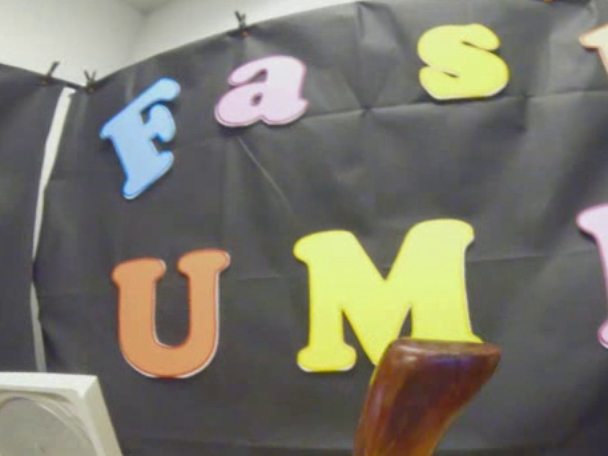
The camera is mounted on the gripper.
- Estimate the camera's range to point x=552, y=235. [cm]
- 68 cm
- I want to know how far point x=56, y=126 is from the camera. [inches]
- 45 in
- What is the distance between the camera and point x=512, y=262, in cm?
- 69 cm
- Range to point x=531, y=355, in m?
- 0.62 m
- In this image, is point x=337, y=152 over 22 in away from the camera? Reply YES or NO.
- YES
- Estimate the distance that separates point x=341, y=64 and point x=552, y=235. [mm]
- 653 mm
